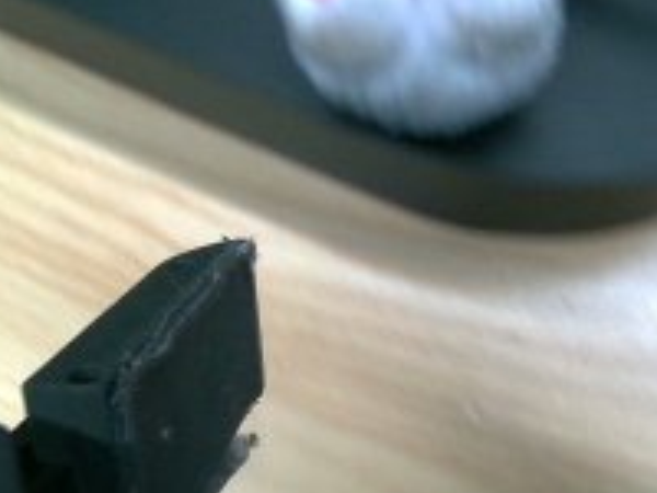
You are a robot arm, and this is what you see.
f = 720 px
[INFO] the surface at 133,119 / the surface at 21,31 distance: 0.033 meters
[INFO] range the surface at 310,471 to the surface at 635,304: 0.075 meters
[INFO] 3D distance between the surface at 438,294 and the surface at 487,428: 0.030 meters
